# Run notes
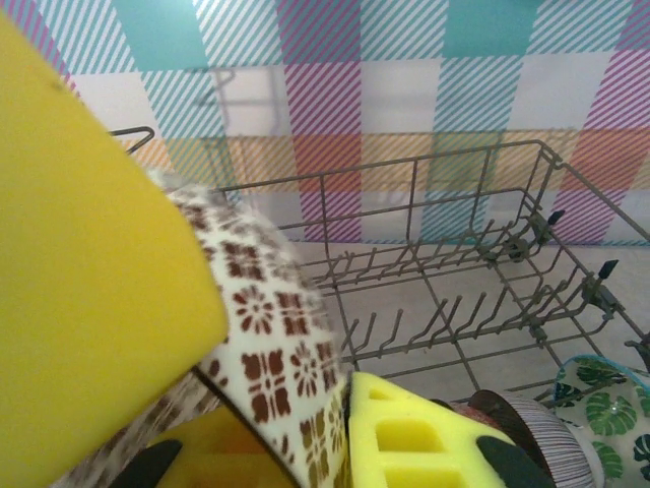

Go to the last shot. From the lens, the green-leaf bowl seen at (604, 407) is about 33.9 cm away.
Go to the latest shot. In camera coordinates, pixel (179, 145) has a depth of 53.2 cm.
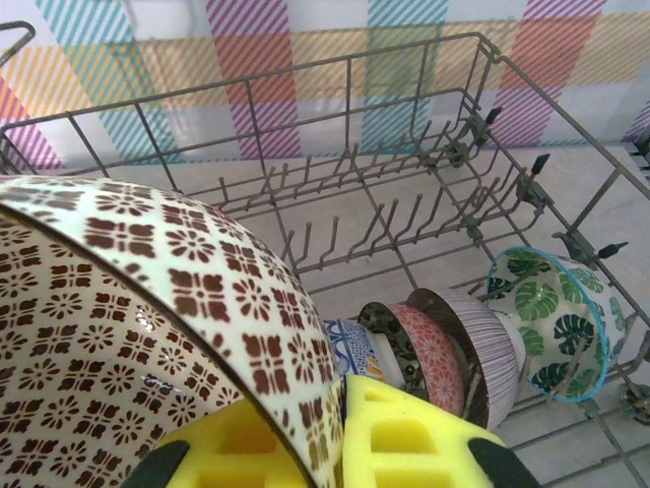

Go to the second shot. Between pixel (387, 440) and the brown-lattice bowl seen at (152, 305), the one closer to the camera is the brown-lattice bowl seen at (152, 305).
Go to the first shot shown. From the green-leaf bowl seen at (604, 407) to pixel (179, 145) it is 54.6 cm.
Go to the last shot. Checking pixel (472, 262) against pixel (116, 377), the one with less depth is pixel (116, 377).
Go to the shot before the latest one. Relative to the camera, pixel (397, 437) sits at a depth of 7.1 cm.
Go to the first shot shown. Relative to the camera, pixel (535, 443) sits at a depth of 25.0 cm.
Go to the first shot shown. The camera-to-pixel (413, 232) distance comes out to 59.7 cm.
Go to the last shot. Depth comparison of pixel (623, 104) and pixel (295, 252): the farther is pixel (623, 104).
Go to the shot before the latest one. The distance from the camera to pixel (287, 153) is 52.7 cm.
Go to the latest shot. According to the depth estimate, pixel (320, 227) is 47.7 cm from the camera.
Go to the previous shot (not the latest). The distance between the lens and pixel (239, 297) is 5.8 cm.
